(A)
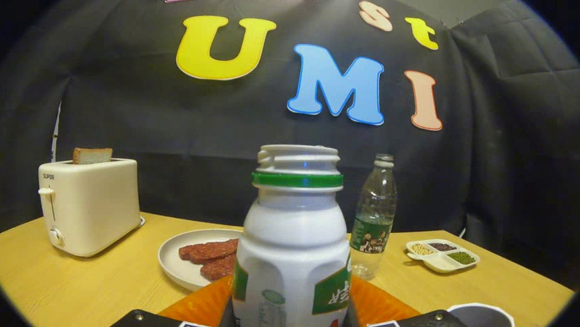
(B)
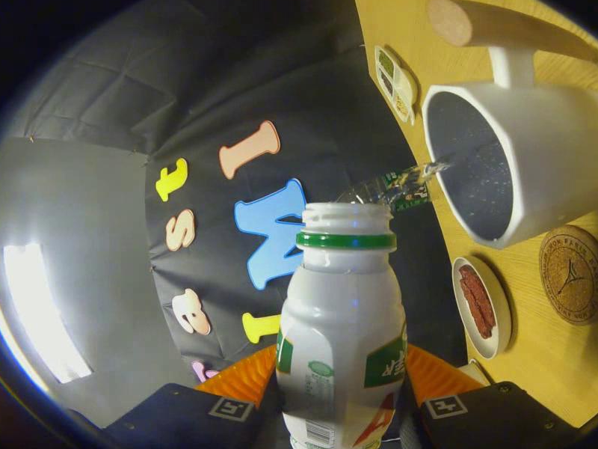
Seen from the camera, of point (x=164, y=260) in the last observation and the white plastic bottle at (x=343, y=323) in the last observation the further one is point (x=164, y=260) in the last observation.
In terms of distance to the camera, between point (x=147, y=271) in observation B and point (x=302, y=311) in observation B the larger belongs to point (x=147, y=271) in observation B.
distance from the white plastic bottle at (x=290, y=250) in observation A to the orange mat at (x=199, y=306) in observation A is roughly 2.5 in
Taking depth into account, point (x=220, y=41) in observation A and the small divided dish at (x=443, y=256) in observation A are 37.3 in apart.
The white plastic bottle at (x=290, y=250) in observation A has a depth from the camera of 3.2 in.
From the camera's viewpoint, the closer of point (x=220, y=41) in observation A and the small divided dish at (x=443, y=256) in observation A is the small divided dish at (x=443, y=256) in observation A.
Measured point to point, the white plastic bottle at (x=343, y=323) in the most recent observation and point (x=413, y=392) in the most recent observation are 1.9 in apart.
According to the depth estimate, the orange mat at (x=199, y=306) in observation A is 3.2 in from the camera.
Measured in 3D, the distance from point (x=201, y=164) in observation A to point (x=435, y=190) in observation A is 33.5 in.
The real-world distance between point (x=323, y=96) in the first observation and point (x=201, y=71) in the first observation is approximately 16.2 in.
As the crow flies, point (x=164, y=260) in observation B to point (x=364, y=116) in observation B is 44.5 in.
